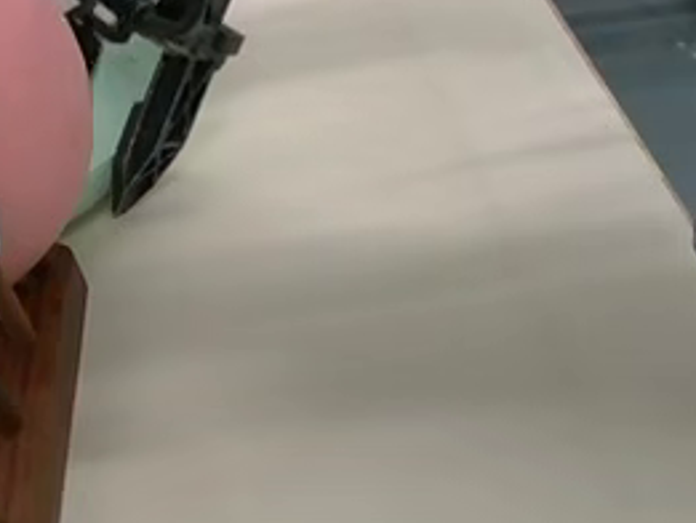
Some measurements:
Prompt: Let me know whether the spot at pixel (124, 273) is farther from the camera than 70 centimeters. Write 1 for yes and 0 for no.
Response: 0

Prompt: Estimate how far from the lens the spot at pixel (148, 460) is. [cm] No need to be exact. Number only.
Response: 32

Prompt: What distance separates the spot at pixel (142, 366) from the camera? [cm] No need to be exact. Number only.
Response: 35

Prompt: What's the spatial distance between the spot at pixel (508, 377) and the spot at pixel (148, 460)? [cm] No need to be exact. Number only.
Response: 11

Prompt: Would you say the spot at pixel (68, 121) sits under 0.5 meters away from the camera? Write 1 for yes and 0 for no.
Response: 1

